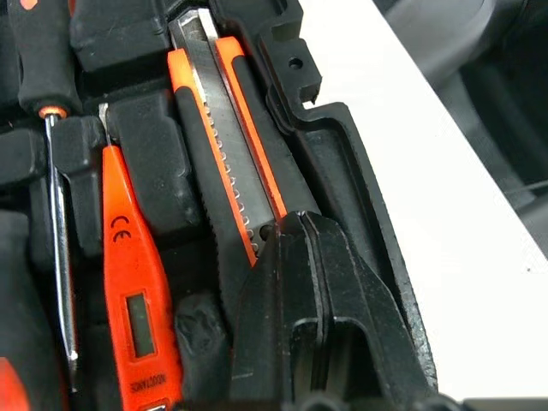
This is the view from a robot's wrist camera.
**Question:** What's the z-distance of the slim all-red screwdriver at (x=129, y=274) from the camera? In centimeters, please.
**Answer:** 9.3

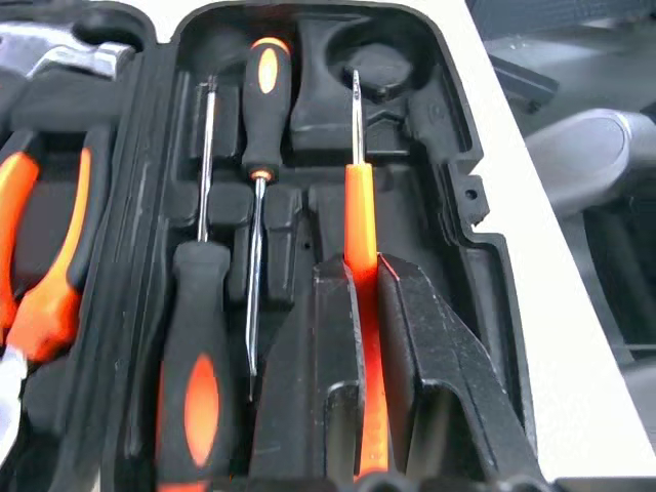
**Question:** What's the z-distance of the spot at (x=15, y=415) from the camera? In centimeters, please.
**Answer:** 13.0

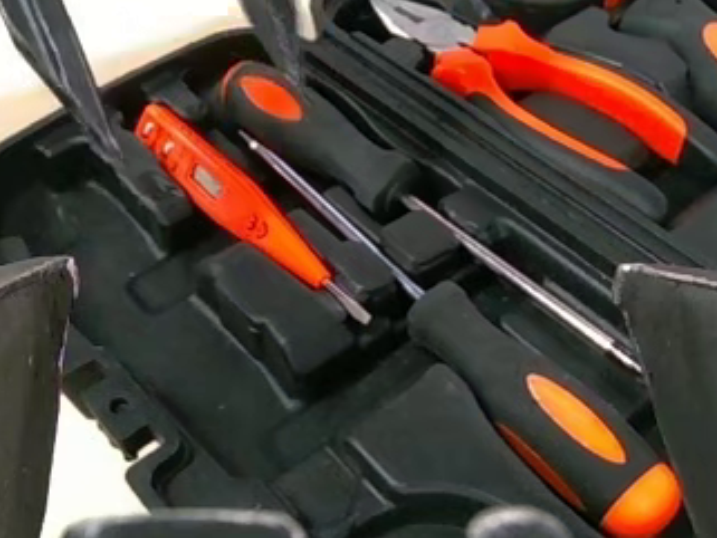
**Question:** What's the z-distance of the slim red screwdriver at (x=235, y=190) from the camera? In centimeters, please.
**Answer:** 28.1

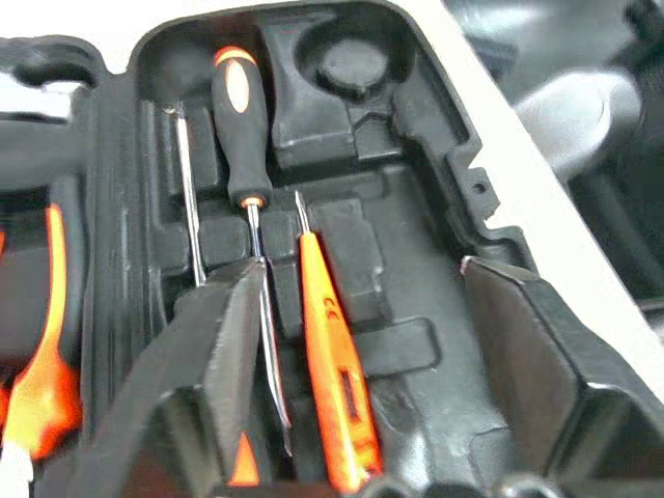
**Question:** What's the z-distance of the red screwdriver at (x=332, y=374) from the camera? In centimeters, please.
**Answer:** 13.3

